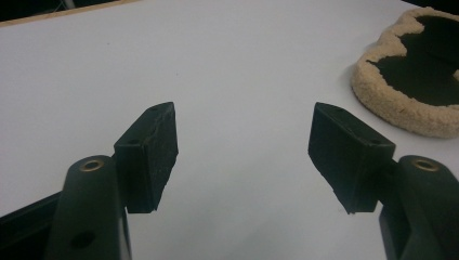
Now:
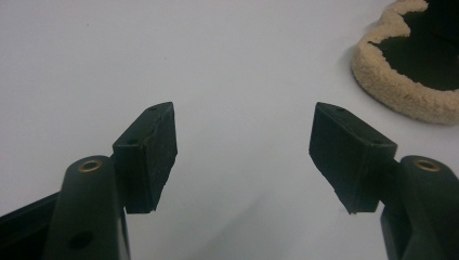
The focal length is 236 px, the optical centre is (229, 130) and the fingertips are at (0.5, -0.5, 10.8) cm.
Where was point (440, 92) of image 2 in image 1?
[433, 107]
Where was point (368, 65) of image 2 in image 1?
[366, 82]
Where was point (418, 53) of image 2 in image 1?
[413, 71]
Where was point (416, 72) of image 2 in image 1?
[411, 88]
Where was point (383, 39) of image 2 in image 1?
[381, 58]
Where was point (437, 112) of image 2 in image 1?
[432, 125]
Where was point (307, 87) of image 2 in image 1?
[308, 102]
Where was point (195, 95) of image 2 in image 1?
[199, 105]
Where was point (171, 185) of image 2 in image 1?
[172, 186]
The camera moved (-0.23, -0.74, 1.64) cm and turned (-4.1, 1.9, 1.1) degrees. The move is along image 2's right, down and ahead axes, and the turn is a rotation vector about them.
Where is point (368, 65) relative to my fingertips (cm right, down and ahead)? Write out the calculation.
In image 1: (366, 82)
Lens distortion: small
Without the rotation = (366, 82) rotated by (4.1, -1.9, -1.1) degrees = (357, 63)
Shift in x = 357 - 368 = -11 px
Pixels from centre = 357 - 229 = 128 px
Depth = (focal length × move right - pixels from centre × move ahead) / shift = (236 × (-0.23) - 128 × 1.64) / (-11) = (-54.28 - 209.92) / (-11) = -264.2 / (-11) = 24.0 cm
Right of the camera ≈ 14.3 cm
Down from the camera ≈ -6.6 cm
Offset = (right, down, depth) - fingertips = (14.3, -6.6, 24.0) - (0.5, -0.5, 10.8) = (13.8, -6.1, 13.2) cm
Is that point where the fingertips would close? no
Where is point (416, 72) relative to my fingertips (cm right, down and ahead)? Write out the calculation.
In image 1: (411, 88)
Lens distortion: small
Without the rotation = (411, 88) rotated by (4.1, -1.9, -1.1) degrees = (401, 68)
Shift in x = 401 - 416 = -15 px
Pixels from centre = 401 - 229 = 172 px
Depth = (focal length × move right - pixels from centre × move ahead) / shift = (236 × (-0.23) - 172 × 1.64) / (-15) = (-54.28 - 282.08) / (-15) = -336.36 / (-15) = 22.4 cm
Right of the camera ≈ 17.9 cm
Down from the camera ≈ -5.6 cm
Offset = (right, down, depth) - fingertips = (17.9, -5.6, 22.4) - (0.5, -0.5, 10.8) = (17.4, -5.1, 11.6) cm
Is that point where the fingertips would close? no
